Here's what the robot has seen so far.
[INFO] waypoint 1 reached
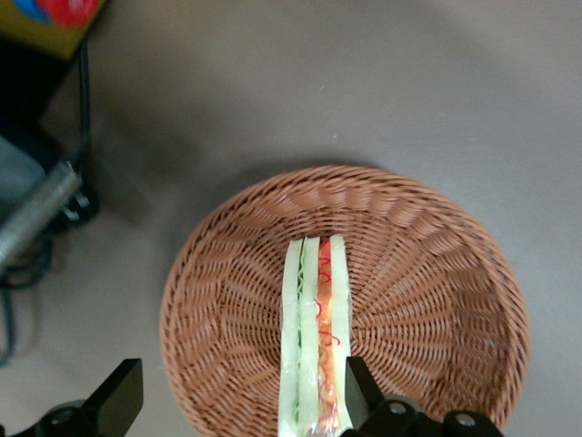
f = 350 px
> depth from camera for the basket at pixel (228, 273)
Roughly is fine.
about 325 millimeters
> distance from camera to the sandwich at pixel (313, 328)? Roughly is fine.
about 249 millimeters
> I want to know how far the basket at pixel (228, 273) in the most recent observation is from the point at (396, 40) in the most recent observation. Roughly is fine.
about 249 millimeters
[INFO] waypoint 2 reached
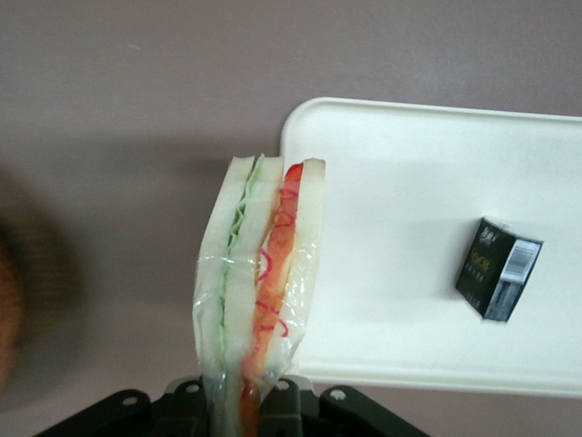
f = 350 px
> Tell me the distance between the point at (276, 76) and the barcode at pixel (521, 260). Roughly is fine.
about 235 millimeters
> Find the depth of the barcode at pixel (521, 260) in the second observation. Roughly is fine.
about 261 millimeters
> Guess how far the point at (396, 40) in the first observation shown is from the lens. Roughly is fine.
about 293 millimeters
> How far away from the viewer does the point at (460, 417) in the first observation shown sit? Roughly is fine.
about 99 millimeters
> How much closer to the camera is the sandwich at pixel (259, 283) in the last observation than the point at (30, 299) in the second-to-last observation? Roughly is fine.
241 millimeters
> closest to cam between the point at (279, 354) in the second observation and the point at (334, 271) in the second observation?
the point at (279, 354) in the second observation
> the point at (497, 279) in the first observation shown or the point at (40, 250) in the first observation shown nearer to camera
the point at (497, 279) in the first observation shown
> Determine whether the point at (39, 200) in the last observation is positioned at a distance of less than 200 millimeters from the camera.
no
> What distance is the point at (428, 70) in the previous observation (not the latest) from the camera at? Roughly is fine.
about 294 millimeters
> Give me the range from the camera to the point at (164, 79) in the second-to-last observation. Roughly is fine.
about 315 millimeters
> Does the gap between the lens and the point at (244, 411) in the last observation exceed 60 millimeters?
yes
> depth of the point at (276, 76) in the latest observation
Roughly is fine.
about 283 millimeters
